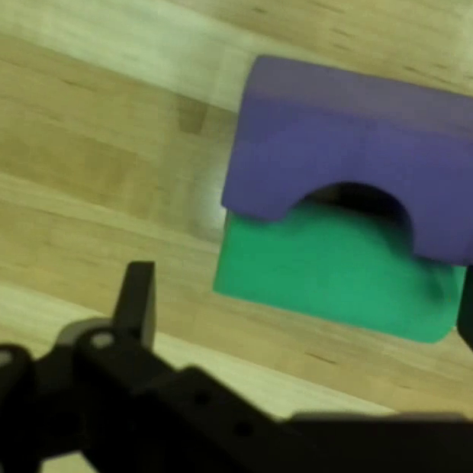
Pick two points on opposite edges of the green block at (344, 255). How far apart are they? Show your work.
True span ≈ 3.4 cm
Endpoints: (329, 320), (355, 212)
Span in pixels = √((355 - 329)² + (320 - 212)²) = 111 px
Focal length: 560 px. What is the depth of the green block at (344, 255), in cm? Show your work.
Distance from the camera = focal length · true span / span in pixels = 560 · 3.4 / 111 = 17.2 cm
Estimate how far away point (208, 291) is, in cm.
22.6
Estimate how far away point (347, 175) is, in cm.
14.6
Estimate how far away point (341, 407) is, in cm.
25.0
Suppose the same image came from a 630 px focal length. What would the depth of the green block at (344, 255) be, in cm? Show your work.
Distance from the camera = focal length · true span / span in pixels = 630 · 3.4 / 111 = 19.3 cm
